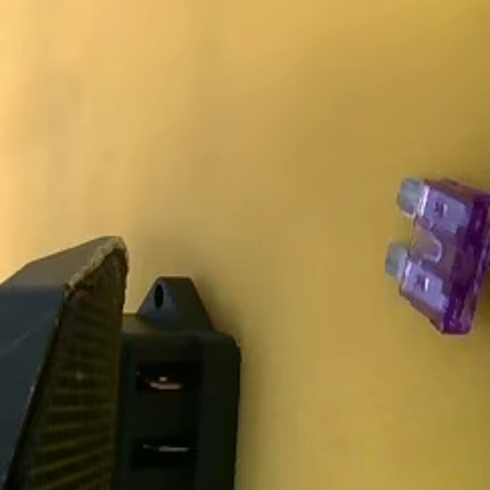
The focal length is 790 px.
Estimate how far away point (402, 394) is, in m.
0.107
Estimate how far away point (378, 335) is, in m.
0.113
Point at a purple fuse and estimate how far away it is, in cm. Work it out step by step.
Location: (450, 251)
Opposite edges: (421, 310), (457, 182)
Span in the image = √((457 − 421)² + (310 − 182)²) = 133 px
True span ≈ 1.6 cm
Distance from the camera = focal length × true span / span in the image = 790 × 1.6 / 133 = 9.5 cm
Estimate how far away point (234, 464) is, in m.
0.151
